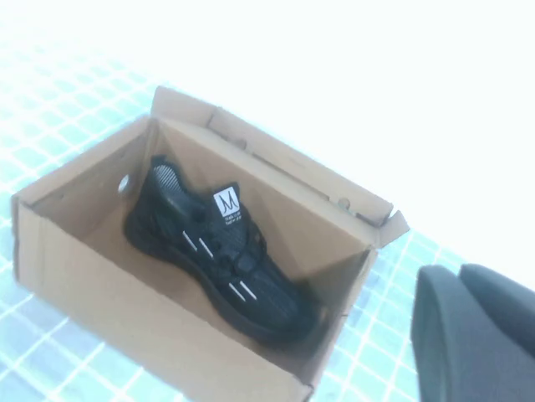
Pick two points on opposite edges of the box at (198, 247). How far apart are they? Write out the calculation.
True span ≈ 33.8 cm
Edge pixels: (61, 167), (339, 330)
Apparent span = √((339 − 61)² + (330 − 167)²) = 322 px
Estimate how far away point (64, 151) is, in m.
0.751
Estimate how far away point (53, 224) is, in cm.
45.5
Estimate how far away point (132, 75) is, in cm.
91.4
